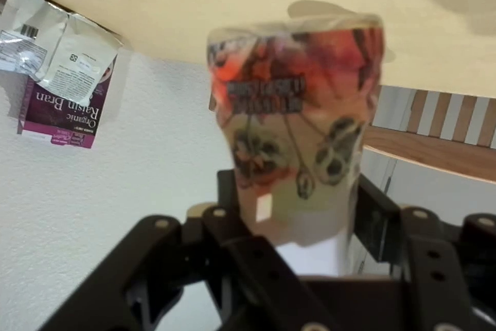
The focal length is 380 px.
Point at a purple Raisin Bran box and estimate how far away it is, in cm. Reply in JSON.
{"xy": [55, 121], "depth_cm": 99.7}
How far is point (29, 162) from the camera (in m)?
1.043
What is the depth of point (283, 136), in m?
0.123
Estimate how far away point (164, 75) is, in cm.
125.2
